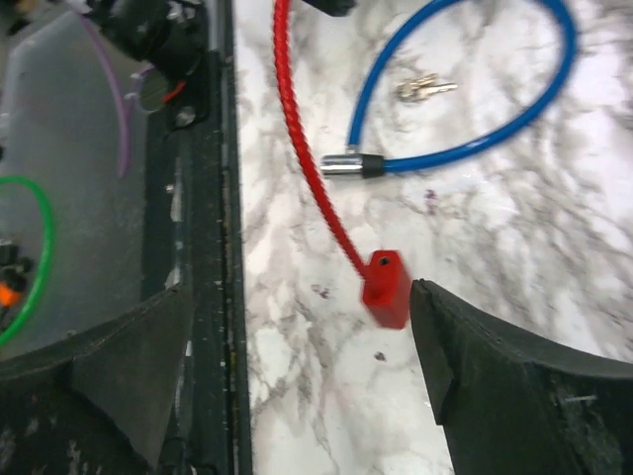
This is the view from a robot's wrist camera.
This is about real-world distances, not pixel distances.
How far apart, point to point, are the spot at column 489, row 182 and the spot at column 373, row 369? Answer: About 19.2 cm.
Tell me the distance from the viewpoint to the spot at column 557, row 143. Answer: About 31.8 cm.
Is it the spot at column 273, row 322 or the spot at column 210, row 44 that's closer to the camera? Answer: The spot at column 273, row 322.
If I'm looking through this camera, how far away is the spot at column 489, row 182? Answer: About 33.5 cm.
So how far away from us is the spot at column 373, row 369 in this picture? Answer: About 34.0 cm.
